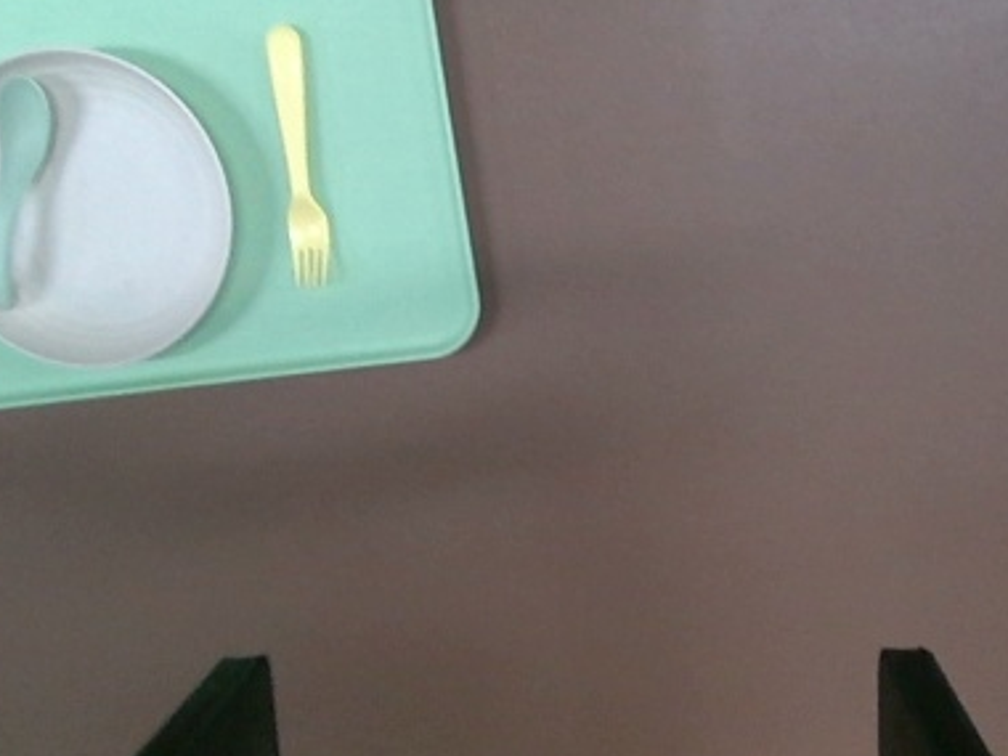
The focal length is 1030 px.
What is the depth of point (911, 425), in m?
0.644
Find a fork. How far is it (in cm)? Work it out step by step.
Pixel: (295, 184)
Edges: (284, 24), (316, 287)
Apparent span = √((316 − 284)² + (287 − 24)²) = 265 px
Actual span ≈ 16.2 cm
Depth = focal length × actual span / apparent span = 1030 × 16.2 / 265 = 63.0 cm
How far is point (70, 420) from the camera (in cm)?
67.8
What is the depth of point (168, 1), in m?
0.623
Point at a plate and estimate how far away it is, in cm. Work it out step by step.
Pixel: (123, 234)
Edges: (76, 49), (76, 364)
Apparent span = 364 − 49 = 315 px
Actual span ≈ 19.9 cm
Depth = focal length × actual span / apparent span = 1030 × 19.9 / 315 = 65.1 cm
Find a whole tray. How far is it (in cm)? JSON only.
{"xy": [391, 128], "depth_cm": 62.8}
